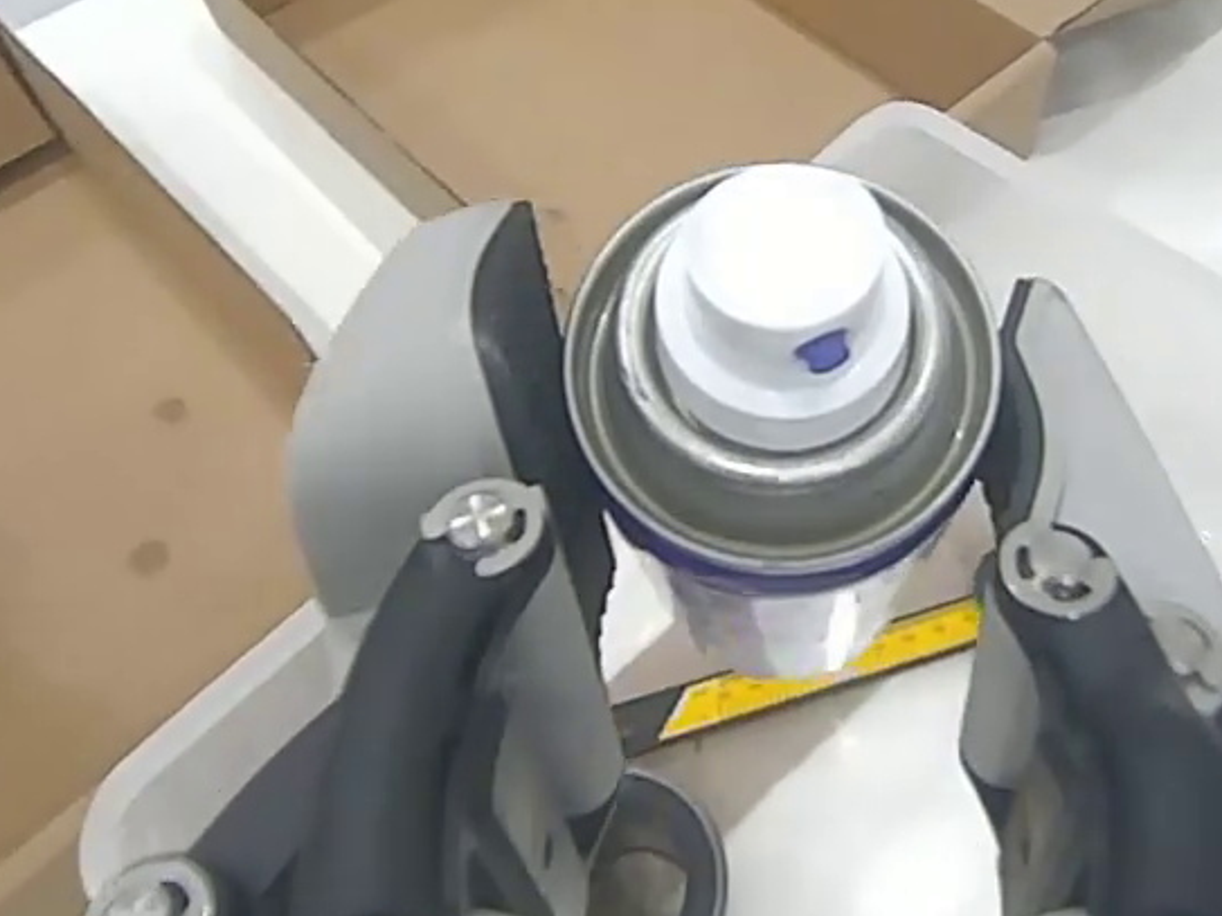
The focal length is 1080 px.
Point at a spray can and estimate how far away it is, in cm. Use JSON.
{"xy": [782, 354], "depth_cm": 9.6}
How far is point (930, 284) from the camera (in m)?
0.112
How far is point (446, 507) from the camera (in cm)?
10.0
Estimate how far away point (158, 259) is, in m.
0.420
